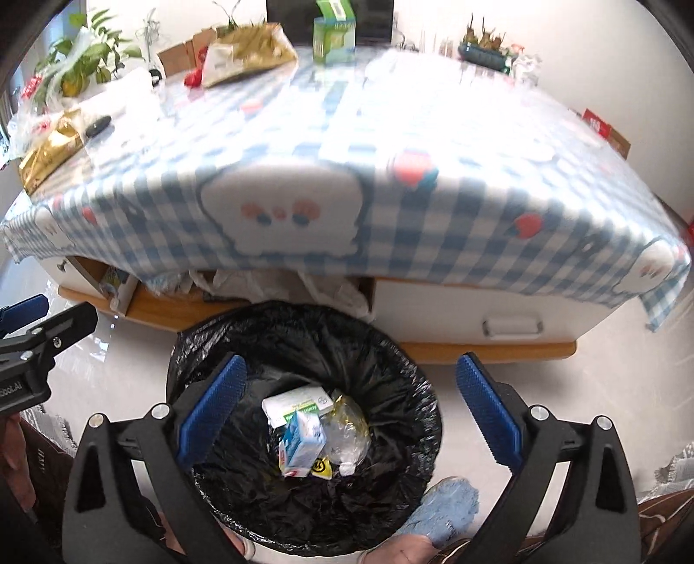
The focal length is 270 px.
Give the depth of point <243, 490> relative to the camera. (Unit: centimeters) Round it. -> Approximately 23cm
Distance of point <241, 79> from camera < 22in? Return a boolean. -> True
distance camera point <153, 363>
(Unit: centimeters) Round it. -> Approximately 50cm
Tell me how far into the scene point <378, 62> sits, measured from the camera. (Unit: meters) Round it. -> Approximately 0.32m
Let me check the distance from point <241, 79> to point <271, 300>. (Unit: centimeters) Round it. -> Approximately 31cm
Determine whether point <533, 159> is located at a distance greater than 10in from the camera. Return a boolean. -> False
